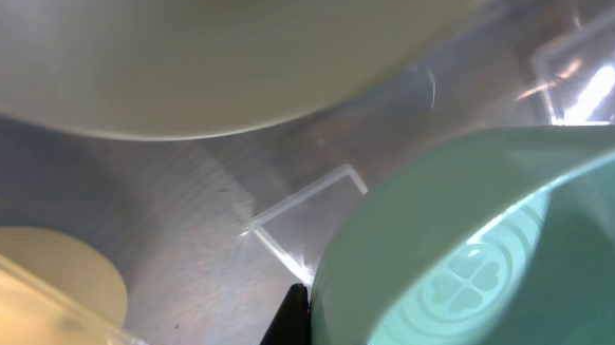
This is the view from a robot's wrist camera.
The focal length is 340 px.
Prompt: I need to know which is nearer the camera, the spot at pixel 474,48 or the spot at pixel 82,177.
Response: spot at pixel 474,48

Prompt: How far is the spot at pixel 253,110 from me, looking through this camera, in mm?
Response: 175

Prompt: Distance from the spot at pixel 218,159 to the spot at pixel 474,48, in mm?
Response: 141

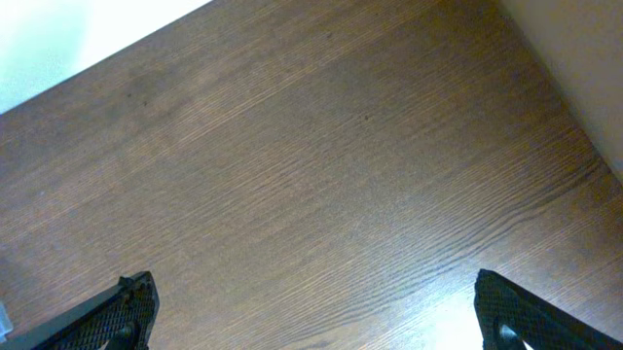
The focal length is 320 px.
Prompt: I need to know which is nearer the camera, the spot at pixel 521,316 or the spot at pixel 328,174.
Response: spot at pixel 521,316

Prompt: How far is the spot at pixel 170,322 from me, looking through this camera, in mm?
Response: 345

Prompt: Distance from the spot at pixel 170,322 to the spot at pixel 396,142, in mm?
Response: 323

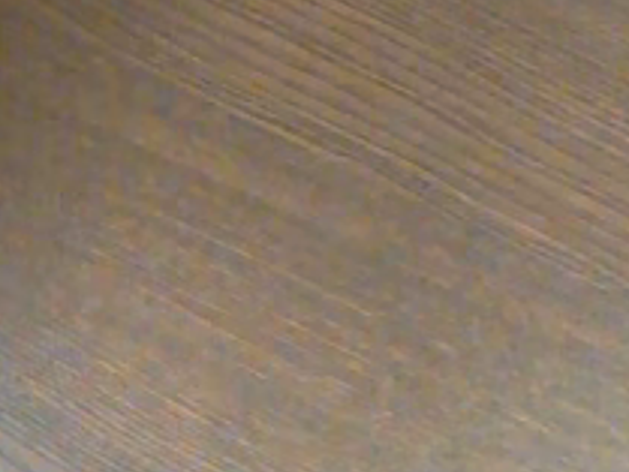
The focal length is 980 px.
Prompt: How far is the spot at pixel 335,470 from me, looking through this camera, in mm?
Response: 362

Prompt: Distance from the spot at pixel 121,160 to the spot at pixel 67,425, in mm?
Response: 96

